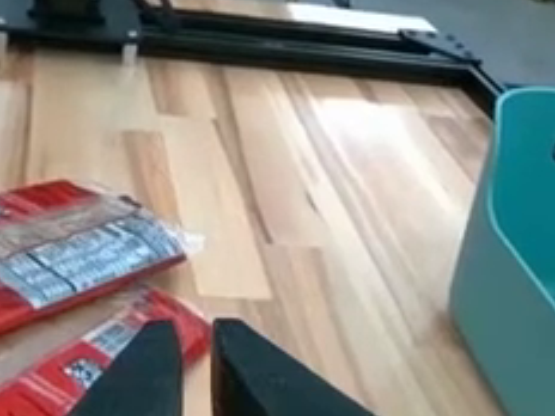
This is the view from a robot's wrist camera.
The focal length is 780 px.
<question>Of point (503, 178) and point (376, 149), which one is farther from the camera?</question>
<answer>point (376, 149)</answer>
<question>What's the depth to point (247, 29), in centimeters?</question>
<answer>around 70.6 centimeters</answer>
<question>Which is at a greater distance from the camera, point (173, 182) or point (340, 89)?</question>
<answer>point (340, 89)</answer>
<question>distance camera point (82, 359)
(Unit: centimeters)</question>
<answer>around 32.0 centimeters</answer>
<question>What's the range from the camera to point (123, 108), in centimeters?</question>
<answer>around 55.5 centimeters</answer>
